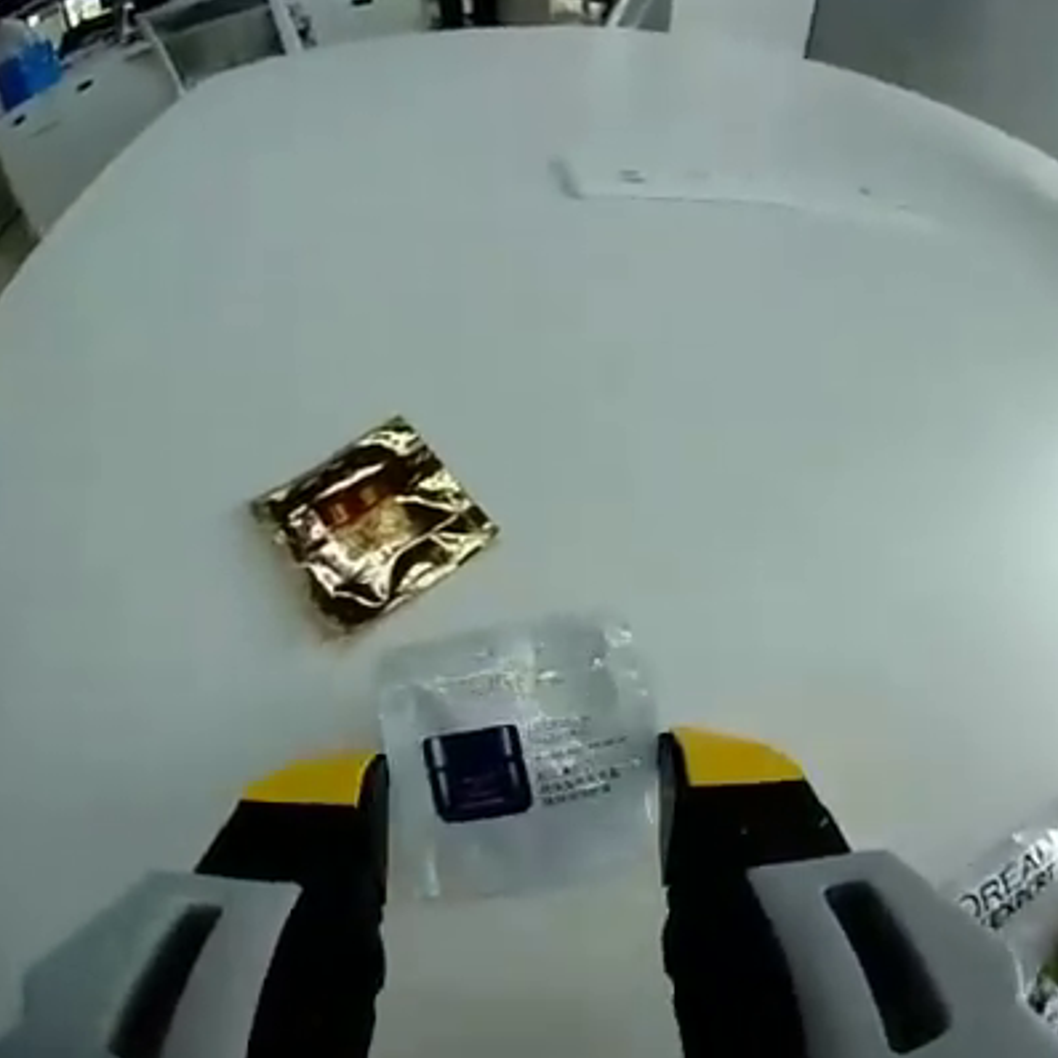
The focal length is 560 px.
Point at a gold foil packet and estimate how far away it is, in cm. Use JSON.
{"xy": [377, 526], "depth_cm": 17.8}
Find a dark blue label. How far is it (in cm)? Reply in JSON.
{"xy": [510, 752], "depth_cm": 11.1}
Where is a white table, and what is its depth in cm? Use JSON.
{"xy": [718, 377], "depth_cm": 21.7}
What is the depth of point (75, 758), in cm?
13.0
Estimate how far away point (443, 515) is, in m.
0.181
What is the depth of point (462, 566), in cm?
17.3
